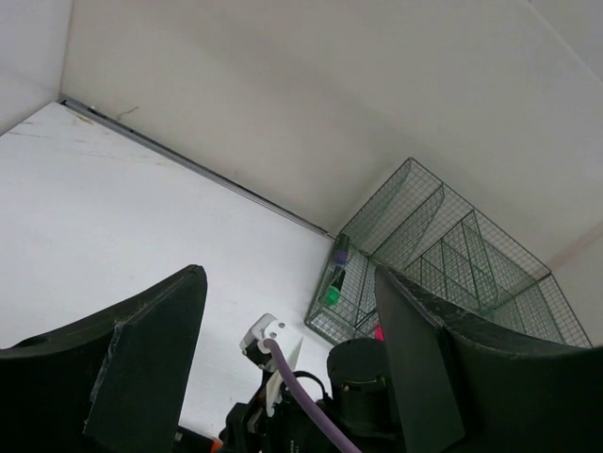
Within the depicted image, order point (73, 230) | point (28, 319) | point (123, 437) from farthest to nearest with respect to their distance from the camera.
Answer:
point (73, 230), point (28, 319), point (123, 437)

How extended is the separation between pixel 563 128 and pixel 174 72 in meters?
0.748

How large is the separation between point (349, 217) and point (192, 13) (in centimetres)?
50.1

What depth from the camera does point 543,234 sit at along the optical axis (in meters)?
0.889

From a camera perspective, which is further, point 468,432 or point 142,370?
point 142,370

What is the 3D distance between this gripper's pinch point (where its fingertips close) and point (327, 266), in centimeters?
60.7

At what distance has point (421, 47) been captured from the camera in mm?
625

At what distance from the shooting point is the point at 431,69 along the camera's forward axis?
648mm

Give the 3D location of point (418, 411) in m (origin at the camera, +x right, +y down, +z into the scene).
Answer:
(0.029, 0.045, 0.093)

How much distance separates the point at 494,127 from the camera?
2.350 feet

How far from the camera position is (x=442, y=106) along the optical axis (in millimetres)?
690

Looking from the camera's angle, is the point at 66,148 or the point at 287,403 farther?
the point at 66,148

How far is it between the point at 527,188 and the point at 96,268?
843 millimetres

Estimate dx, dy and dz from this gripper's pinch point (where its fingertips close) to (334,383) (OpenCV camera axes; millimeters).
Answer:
(29, 98, 127)

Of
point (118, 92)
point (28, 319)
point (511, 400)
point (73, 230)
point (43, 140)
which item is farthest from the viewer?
point (118, 92)

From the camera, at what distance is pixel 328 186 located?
0.798 m

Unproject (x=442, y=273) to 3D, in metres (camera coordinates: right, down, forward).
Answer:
(0.332, 0.099, 0.884)

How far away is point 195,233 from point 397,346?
54.8 cm

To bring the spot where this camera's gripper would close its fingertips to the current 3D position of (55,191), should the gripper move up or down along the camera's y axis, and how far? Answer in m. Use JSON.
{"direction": "up", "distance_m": 0.074}

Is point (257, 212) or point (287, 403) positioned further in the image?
point (257, 212)

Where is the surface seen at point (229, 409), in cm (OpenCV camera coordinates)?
(-9.2, 21.7, 45.0)

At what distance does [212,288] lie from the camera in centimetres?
56.5

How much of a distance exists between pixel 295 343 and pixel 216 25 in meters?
0.530

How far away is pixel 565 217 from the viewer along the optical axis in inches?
33.73

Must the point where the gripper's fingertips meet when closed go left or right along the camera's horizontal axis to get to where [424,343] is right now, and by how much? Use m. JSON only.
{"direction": "right", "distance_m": 0.034}

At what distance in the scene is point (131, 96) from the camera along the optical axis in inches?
26.44

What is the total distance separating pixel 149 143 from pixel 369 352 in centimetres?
60.7
